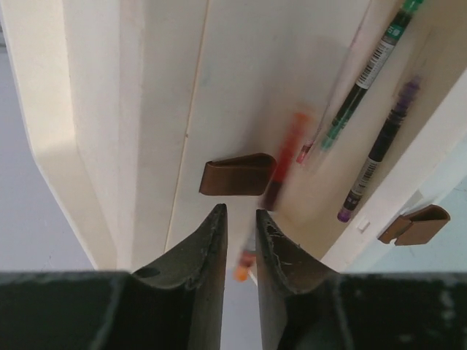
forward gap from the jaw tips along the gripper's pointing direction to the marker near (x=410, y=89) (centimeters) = 7.3
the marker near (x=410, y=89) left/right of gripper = right
